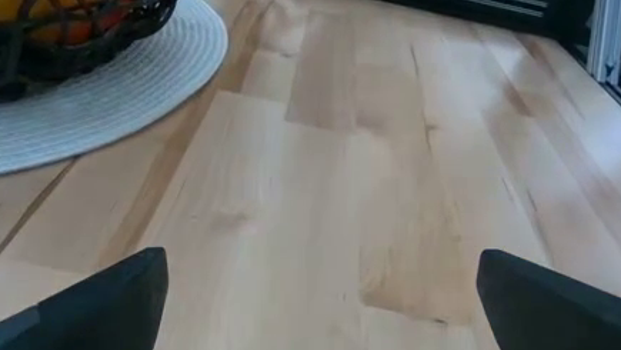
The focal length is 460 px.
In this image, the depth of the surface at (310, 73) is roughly 356 millimeters.
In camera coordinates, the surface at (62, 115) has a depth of 241 millimeters.
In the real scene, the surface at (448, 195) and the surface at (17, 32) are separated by 234 millimeters, point to point.
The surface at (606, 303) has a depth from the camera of 78 millimeters.
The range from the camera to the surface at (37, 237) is 176 millimeters.
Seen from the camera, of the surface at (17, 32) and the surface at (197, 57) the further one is the surface at (197, 57).
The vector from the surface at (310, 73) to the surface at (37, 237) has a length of 233 millimeters.
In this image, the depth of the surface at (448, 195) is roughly 266 millimeters.
